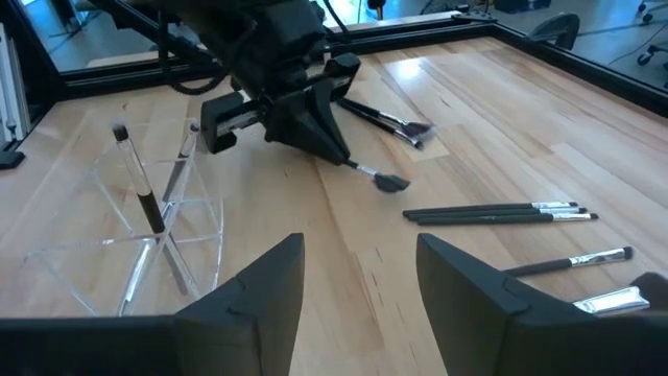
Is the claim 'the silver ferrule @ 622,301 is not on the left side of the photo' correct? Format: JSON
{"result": "yes"}
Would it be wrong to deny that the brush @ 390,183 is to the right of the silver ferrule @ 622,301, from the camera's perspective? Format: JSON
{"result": "no"}
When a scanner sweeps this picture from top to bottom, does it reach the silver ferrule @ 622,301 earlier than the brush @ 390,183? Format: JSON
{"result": "no"}
